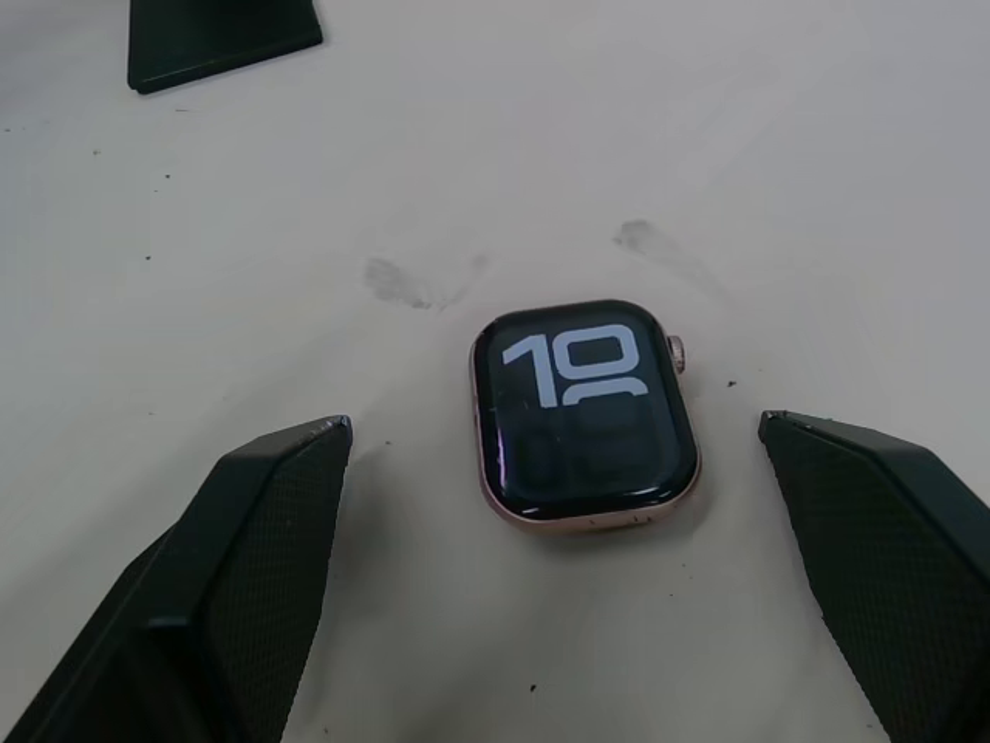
Determine whether the watch at (585, 437) is wider than 50 millimetres.
No
